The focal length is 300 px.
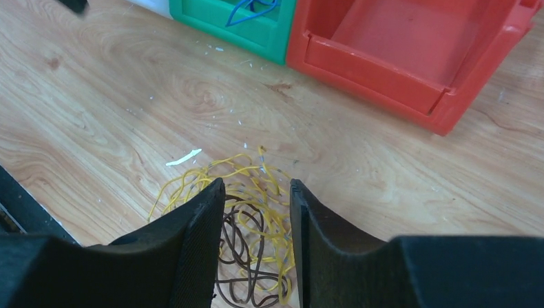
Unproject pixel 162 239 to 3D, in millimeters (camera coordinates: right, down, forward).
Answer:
(-27, 21, 74)

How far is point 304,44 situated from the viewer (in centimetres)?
20.2

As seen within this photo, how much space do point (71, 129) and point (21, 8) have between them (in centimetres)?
21.2

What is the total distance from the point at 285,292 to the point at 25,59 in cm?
38.3

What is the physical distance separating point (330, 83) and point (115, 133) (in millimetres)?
203

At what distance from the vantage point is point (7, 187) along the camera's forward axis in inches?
11.61

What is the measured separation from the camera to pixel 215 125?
0.253 metres

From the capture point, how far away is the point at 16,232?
279 millimetres

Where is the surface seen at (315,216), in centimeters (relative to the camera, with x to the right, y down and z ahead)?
(1.4, 2.0, 9.5)

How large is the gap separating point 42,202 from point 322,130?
0.266 meters

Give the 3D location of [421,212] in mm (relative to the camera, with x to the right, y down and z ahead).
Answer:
(100, 39, 198)

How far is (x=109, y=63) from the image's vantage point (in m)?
0.303

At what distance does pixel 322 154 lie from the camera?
22.5 centimetres

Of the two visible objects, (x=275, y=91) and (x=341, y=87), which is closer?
(x=341, y=87)

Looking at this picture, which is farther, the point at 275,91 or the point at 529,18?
the point at 275,91

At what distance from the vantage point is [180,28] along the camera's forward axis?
29.4 centimetres

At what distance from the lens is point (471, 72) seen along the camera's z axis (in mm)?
159

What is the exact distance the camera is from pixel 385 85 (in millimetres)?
189

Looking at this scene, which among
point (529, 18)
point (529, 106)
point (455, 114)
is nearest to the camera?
point (529, 18)

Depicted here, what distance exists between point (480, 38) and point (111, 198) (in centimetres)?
30.5

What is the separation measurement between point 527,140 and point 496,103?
0.101ft

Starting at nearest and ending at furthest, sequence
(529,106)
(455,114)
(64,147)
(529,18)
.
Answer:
1. (529,18)
2. (455,114)
3. (529,106)
4. (64,147)
